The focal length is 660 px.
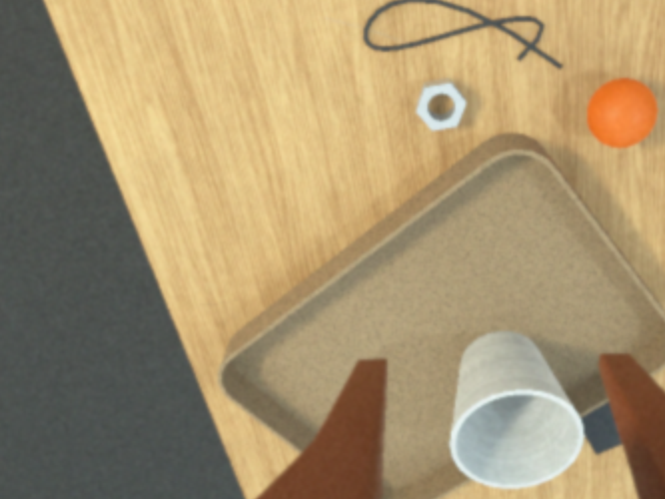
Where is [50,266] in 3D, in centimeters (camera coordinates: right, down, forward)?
(-47.6, 3.2, 122.1)

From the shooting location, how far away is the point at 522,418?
0.471 meters

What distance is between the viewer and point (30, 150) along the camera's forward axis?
1.121 meters

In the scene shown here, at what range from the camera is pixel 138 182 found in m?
0.445

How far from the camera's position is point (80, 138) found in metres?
1.103

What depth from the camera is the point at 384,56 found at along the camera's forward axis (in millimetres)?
392

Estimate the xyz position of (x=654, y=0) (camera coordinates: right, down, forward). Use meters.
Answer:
(0.182, -0.141, 0.361)

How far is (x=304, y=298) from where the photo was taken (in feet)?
1.443

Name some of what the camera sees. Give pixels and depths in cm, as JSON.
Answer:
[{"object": "tray", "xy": [442, 306], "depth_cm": 46.5}, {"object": "cup", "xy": [512, 424], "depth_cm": 47.1}, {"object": "ball", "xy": [622, 112], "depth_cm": 35.4}, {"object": "nut", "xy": [450, 114], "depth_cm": 39.5}]

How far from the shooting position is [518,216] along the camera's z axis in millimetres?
427

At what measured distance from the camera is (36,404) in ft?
4.518
